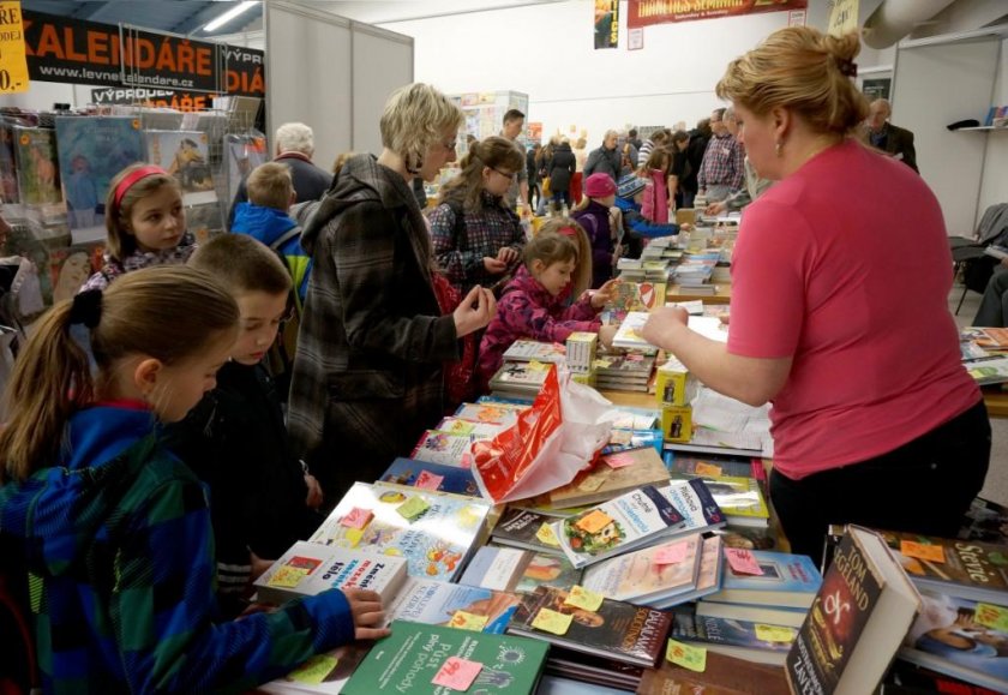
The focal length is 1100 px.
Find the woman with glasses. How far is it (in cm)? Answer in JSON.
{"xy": [378, 303], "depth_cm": 238.0}
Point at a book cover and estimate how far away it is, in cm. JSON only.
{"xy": [409, 535], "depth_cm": 197.9}
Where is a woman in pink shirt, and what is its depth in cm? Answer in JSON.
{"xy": [839, 311], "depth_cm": 178.4}
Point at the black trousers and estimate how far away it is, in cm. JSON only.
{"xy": [891, 487], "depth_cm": 185.9}
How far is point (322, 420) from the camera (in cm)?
254.0
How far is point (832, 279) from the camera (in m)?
1.77
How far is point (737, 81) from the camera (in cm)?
183.0
